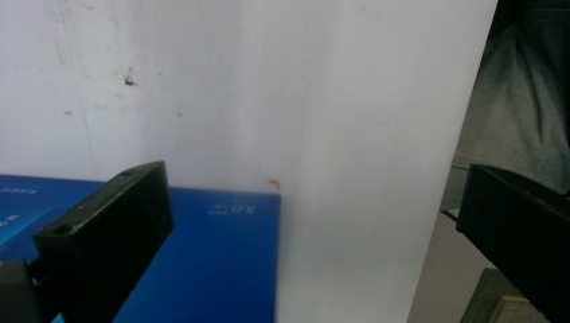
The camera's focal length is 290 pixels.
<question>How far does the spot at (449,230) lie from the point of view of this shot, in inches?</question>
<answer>39.7 in, roughly.</answer>
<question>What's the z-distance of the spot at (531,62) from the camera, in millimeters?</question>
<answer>Depth: 336 mm.</answer>
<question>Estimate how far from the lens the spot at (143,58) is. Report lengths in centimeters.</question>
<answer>Maybe 21.2 cm.</answer>
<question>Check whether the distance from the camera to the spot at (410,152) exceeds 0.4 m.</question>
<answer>no</answer>
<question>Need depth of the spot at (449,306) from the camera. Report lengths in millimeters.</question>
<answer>Roughly 1146 mm.</answer>
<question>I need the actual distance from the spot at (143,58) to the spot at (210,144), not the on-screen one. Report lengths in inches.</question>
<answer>They're about 3.1 in apart.</answer>
